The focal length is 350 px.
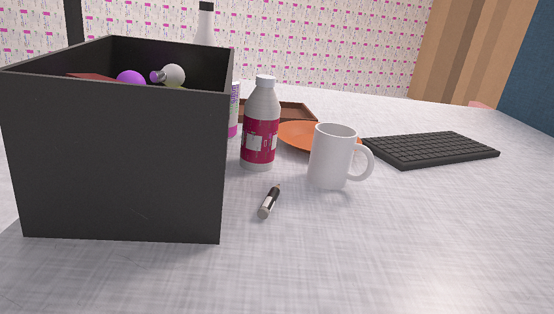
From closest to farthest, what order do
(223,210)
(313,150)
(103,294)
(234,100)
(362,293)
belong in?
(103,294) < (362,293) < (223,210) < (313,150) < (234,100)

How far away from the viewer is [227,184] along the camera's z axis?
512 millimetres

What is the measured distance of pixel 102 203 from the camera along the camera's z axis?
353 mm

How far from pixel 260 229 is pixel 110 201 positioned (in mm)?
169

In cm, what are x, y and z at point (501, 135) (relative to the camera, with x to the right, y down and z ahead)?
(60.2, -5.9, 94.0)

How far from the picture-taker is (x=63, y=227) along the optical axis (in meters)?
0.360

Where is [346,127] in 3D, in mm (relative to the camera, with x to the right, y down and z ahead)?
(110, -47, 554)

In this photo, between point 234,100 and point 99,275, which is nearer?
point 99,275

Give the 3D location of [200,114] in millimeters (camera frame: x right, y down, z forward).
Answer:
(-71, -40, 324)

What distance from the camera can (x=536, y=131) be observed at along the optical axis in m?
1.026

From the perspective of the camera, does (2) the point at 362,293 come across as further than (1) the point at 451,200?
No

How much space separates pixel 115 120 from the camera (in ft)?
1.047

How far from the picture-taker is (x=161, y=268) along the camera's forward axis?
34.5cm

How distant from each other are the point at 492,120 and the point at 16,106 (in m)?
1.188

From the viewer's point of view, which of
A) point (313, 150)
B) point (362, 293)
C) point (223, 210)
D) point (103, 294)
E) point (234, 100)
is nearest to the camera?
point (103, 294)

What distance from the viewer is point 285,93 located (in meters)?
1.064

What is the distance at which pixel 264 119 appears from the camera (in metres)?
0.525

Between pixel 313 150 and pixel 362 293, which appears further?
pixel 313 150

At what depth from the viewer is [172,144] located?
334mm

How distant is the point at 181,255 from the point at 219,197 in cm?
7.2

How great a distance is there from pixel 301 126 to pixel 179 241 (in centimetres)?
43.4

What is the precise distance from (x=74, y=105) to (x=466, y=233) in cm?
48.8

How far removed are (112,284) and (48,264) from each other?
0.227ft
